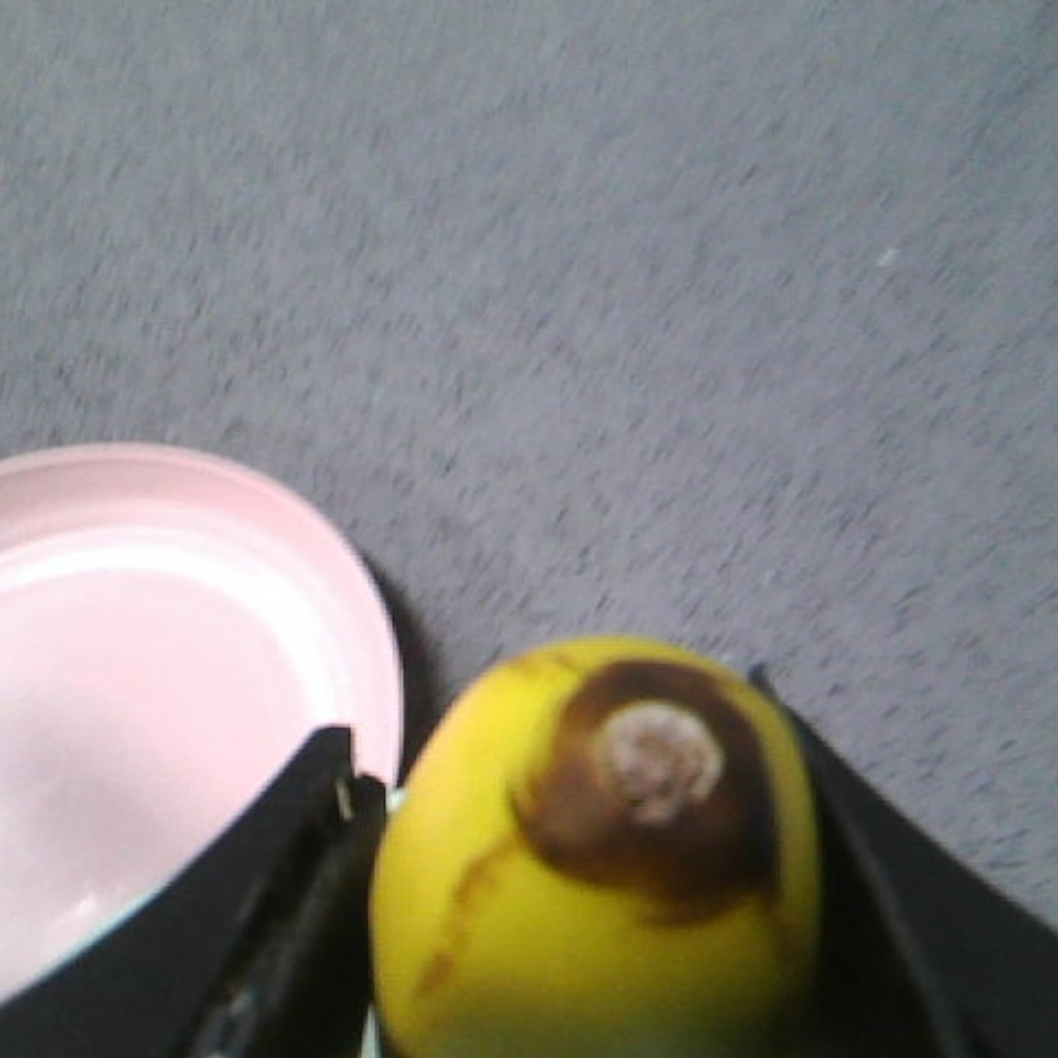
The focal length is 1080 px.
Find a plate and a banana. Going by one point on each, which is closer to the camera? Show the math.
Plate: pixel (98, 638), depth ≈ 32.3 cm
Banana: pixel (598, 876), depth ≈ 7.3 cm
Comparison: 7.3 < 32.3
Closer: banana
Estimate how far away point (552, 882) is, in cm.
7.3
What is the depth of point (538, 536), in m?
0.338
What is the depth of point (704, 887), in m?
0.074
